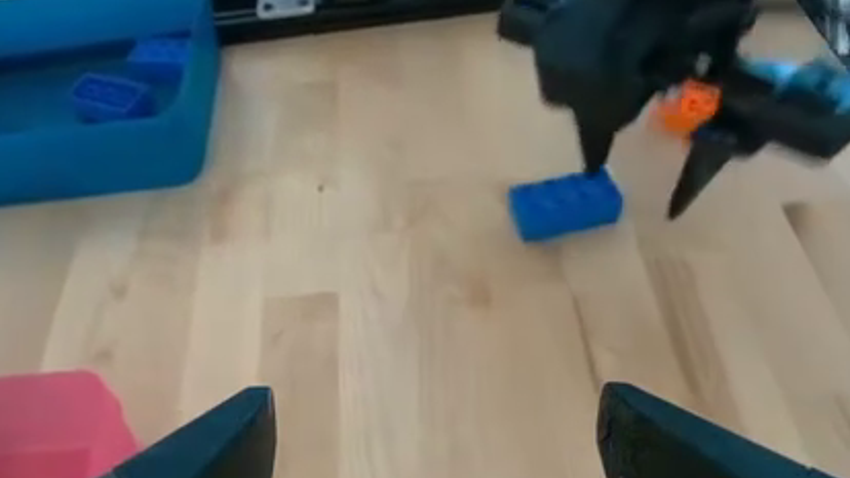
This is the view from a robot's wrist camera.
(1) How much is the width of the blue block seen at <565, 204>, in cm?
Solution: I'd estimate 3.5 cm.
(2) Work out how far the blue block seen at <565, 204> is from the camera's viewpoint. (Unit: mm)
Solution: 409 mm.
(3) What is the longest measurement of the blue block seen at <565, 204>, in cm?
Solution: Roughly 6.8 cm at its longest.
